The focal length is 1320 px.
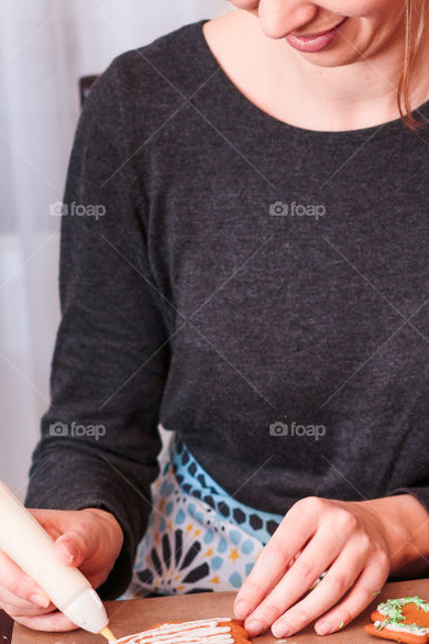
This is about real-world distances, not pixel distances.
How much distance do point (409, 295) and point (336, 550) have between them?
14.7 inches

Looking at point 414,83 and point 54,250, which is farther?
point 54,250

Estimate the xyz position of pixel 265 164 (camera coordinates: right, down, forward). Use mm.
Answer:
(55, -168, 1411)

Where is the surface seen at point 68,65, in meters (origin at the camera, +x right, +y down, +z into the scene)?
(-0.22, -0.38, 1.96)

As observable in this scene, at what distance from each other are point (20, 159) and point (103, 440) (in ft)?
2.24

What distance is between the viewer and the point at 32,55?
1950 mm

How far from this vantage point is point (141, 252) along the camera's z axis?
1.47 metres

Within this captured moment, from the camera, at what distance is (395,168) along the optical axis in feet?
4.54

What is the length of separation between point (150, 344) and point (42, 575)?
0.50 metres

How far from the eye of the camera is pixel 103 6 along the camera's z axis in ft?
6.33

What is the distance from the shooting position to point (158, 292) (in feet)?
4.87

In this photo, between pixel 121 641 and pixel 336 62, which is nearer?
pixel 121 641

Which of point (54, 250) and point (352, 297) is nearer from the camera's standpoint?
point (352, 297)

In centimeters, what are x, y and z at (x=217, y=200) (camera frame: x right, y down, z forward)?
(0, -13, 142)

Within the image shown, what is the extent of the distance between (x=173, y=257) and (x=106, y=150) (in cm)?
14

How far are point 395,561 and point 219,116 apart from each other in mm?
536

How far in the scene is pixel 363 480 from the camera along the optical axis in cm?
140

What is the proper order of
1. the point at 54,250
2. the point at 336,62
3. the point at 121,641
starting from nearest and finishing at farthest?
the point at 121,641 → the point at 336,62 → the point at 54,250

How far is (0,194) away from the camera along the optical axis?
2.01 metres

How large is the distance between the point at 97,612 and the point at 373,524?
27 centimetres

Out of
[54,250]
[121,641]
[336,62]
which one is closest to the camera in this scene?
[121,641]

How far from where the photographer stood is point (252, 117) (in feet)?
4.66

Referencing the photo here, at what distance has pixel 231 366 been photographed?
1.41 m
